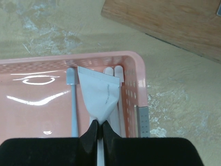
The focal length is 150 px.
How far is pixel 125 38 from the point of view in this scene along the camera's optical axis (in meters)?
0.25

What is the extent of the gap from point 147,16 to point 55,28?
15.2cm

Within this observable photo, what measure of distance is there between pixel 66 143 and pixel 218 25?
297mm

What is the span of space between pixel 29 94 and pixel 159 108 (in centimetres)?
22.4

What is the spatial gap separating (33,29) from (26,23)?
0.052 feet

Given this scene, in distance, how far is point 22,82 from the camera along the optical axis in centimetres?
24.5

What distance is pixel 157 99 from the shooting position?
258mm

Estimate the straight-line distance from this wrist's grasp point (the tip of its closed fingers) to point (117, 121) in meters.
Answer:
0.11

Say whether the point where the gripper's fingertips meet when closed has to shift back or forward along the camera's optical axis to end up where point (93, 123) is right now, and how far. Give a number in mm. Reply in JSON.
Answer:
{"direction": "back", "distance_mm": 19}

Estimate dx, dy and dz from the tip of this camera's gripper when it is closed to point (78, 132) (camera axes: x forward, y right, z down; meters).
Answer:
(0.105, -0.044, 0.046)

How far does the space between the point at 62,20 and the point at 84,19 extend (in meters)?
0.04

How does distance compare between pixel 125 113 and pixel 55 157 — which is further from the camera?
pixel 125 113

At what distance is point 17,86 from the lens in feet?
0.81

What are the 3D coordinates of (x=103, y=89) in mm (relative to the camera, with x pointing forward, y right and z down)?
(134, -7, 6)

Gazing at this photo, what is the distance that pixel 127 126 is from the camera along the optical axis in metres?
0.25

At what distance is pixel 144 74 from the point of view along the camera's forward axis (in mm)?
172

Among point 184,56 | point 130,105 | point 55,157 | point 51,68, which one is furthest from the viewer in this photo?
point 184,56

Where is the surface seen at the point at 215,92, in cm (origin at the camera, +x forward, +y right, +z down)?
(26.1, 17.7, 1.6)

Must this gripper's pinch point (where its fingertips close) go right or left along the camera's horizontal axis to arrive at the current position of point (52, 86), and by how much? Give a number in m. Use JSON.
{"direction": "left", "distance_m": 0.089}

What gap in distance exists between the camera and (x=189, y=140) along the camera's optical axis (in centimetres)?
26.3

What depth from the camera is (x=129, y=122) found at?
0.23 meters

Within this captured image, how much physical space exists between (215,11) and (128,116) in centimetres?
21.5

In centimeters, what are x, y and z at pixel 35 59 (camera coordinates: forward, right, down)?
(17.0, -8.7, -2.8)

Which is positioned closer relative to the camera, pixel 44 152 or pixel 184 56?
pixel 44 152

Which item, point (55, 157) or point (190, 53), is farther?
point (190, 53)

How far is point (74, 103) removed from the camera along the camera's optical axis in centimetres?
24.6

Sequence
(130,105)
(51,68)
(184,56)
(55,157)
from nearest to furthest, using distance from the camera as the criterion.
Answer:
(55,157) < (130,105) < (51,68) < (184,56)
